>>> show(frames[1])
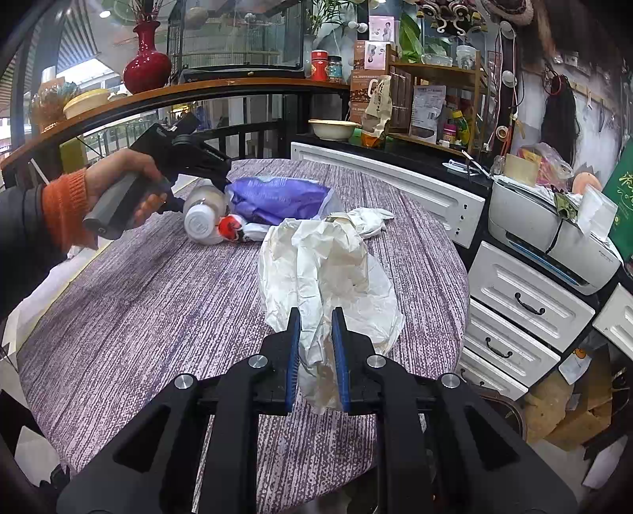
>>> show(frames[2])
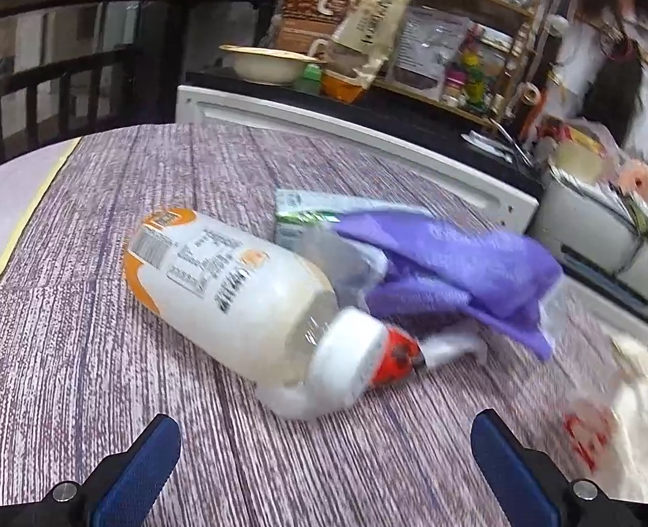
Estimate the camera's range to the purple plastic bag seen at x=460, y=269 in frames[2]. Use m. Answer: Approx. 0.161 m
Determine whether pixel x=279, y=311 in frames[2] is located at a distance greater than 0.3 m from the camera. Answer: No
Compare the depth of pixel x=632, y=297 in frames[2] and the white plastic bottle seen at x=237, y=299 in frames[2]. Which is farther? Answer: Pixel x=632, y=297 in frames[2]
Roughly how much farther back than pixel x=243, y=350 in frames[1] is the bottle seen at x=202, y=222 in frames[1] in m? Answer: Approx. 0.095 m
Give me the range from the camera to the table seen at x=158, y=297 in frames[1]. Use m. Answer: Approx. 0.215 m
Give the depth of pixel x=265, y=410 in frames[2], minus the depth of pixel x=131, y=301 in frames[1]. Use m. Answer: -0.038 m
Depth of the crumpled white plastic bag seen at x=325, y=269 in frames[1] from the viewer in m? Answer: Approx. 0.136 m
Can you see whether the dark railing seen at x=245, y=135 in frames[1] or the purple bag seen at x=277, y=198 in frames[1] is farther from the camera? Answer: The dark railing
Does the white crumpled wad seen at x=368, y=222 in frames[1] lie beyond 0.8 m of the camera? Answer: No
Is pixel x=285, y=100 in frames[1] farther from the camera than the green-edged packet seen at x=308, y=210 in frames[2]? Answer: Yes
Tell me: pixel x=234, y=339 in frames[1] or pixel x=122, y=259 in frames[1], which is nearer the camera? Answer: Pixel x=234, y=339 in frames[1]
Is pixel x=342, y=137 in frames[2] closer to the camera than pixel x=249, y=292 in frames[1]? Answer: No
